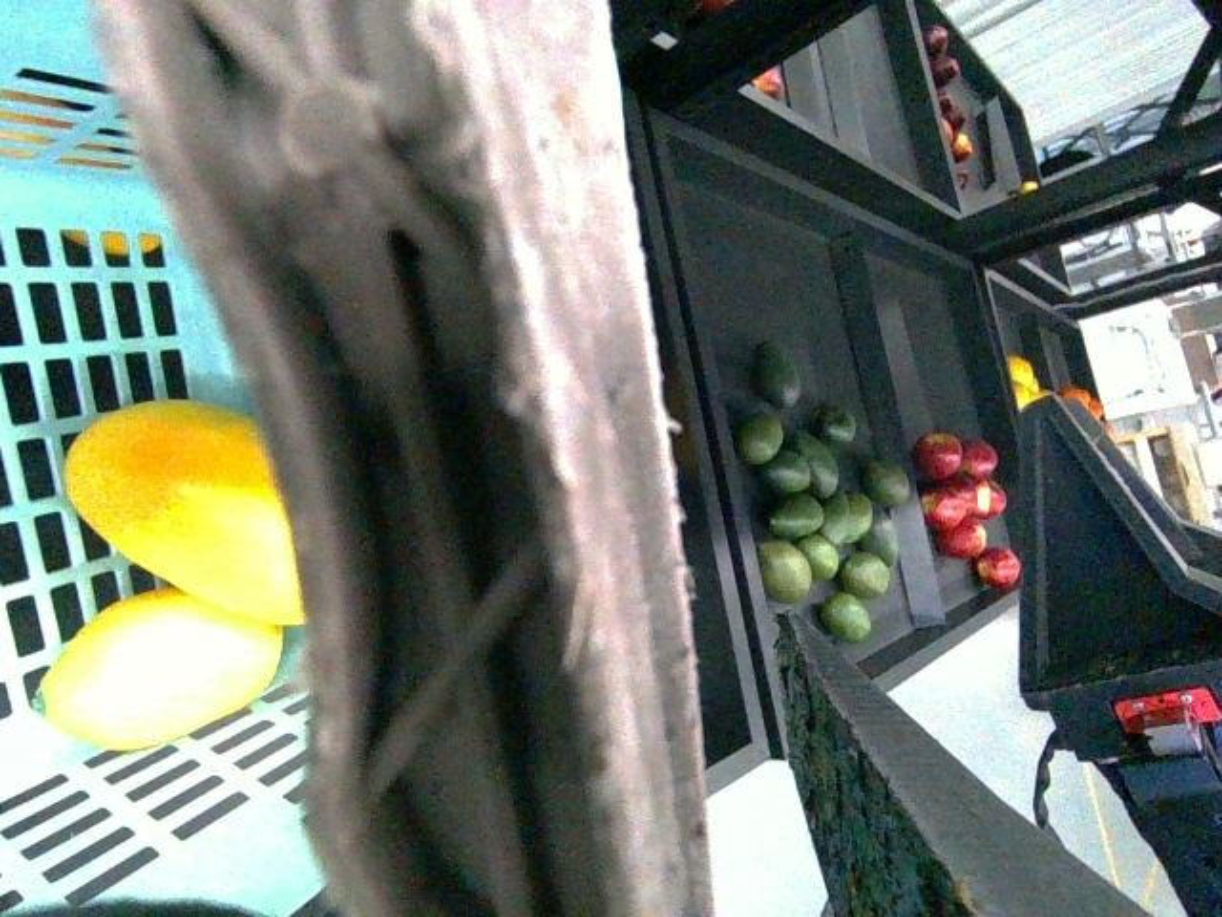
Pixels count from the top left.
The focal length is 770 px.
Measured in 3D, the distance from the orange-yellow mango at x=182, y=501 to the paler mango at x=155, y=669 is 6.0 cm.
Measured across, the paler mango at x=155, y=669 comes to 6.2 cm.
Looking through the camera, the paler mango at x=155, y=669 is about 25.8 cm away.
Measured from the camera, the orange-yellow mango at x=182, y=501 is 25.0 cm away.
